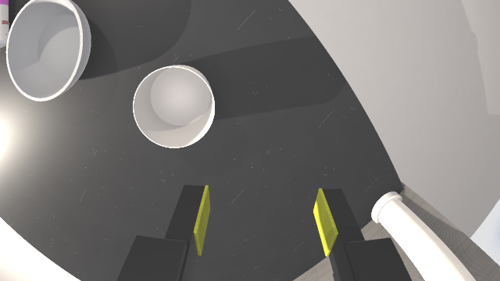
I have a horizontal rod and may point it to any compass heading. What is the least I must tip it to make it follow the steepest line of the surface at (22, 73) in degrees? 78
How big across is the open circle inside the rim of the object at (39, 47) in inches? 6
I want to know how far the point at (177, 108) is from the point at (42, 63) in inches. 10
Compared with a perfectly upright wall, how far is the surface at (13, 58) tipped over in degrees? 5
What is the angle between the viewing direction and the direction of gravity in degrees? 23
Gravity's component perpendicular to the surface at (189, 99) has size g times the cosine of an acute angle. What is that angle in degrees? 0
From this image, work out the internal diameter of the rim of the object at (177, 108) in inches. 4
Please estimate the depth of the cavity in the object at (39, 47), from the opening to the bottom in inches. 2
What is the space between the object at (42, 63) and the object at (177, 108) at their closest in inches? 4
